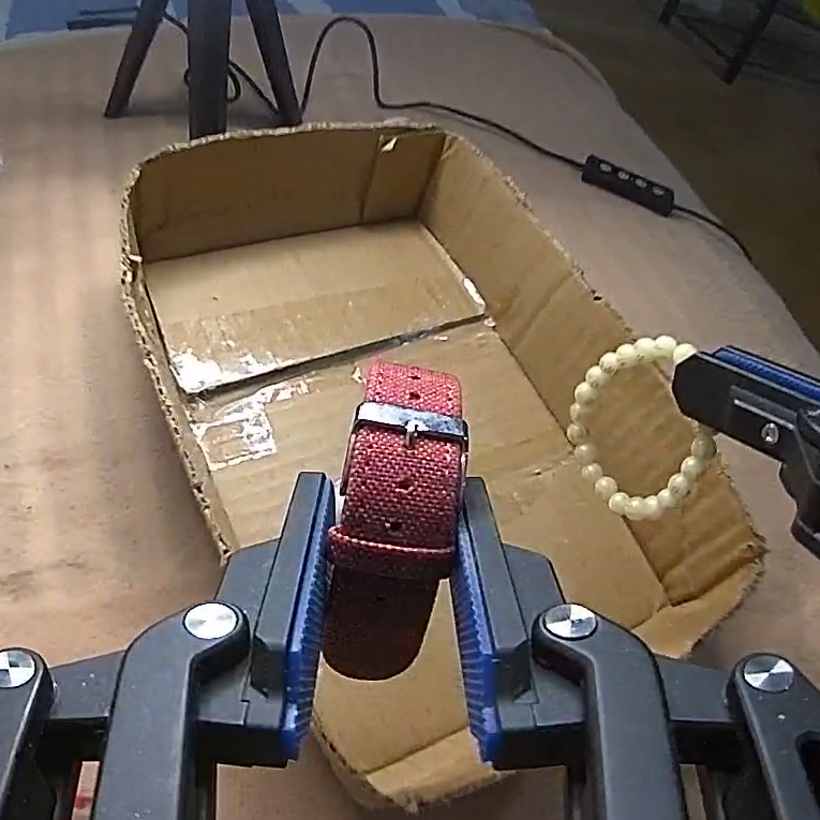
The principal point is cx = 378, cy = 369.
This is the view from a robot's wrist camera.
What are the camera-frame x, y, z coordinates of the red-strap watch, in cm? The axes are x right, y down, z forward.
(0.3, 2.4, 10.1)
